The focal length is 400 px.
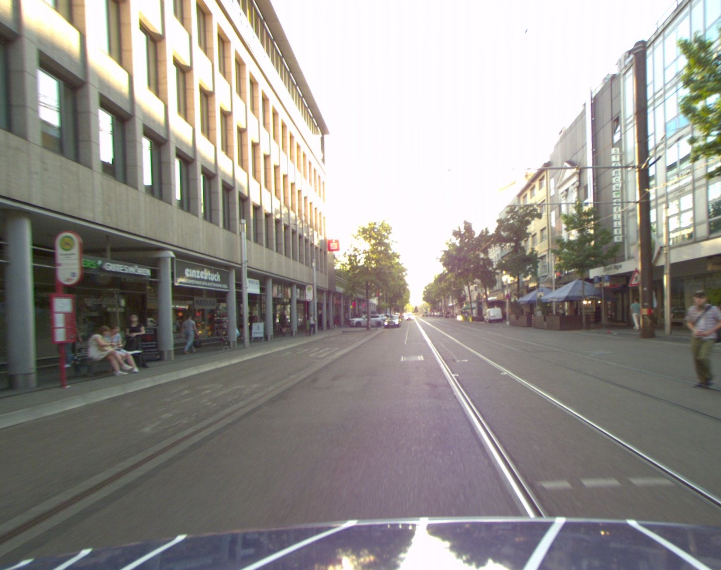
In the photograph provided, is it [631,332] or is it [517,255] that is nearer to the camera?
[631,332]

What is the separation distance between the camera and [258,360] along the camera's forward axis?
1607 cm

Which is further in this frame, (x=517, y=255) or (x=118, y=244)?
(x=517, y=255)

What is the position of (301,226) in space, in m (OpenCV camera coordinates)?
(-4.01, -4.27, 31.71)

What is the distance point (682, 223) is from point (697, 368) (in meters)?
18.2

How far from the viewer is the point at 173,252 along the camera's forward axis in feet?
49.6

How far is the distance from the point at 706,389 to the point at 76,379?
46.3 ft

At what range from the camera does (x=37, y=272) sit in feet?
34.6

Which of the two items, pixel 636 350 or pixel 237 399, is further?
pixel 636 350

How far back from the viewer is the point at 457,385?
866cm

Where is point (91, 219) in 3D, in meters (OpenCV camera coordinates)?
(-6.61, -1.57, 11.62)

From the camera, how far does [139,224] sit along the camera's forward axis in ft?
44.2

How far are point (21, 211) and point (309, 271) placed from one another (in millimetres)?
23278

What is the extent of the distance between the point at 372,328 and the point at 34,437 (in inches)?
1391

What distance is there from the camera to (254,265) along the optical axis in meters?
22.0

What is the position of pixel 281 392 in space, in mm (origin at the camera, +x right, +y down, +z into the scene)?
(-1712, 2487, 9523)

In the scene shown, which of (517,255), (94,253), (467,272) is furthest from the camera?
(467,272)

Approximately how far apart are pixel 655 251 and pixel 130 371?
848 inches

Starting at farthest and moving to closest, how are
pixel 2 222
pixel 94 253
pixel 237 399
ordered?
pixel 94 253 → pixel 2 222 → pixel 237 399

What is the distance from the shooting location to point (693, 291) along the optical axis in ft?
65.6

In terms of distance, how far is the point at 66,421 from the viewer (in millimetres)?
7742

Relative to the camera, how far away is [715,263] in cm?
1503

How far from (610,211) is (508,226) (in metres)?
9.78
